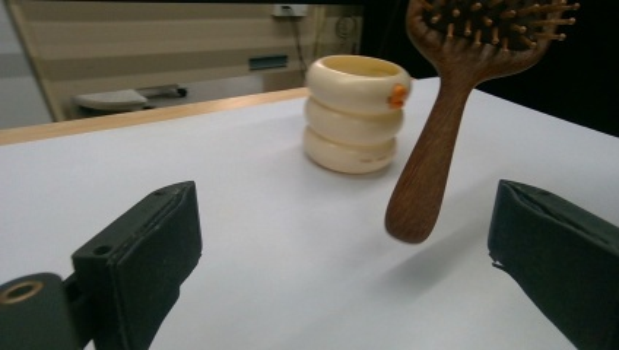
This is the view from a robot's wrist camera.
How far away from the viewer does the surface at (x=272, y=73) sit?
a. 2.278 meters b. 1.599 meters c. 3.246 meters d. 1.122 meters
b
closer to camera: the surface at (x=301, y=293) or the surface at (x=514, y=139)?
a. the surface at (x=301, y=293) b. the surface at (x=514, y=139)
a
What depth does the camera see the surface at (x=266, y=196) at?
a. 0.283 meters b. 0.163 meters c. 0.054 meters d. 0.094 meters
a
